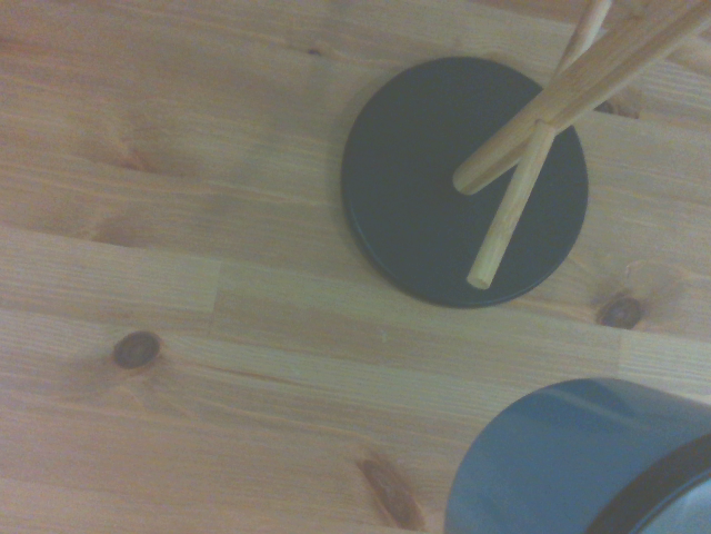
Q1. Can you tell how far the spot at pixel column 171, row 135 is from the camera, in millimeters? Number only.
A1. 412

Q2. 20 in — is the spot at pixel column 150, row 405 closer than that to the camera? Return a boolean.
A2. true

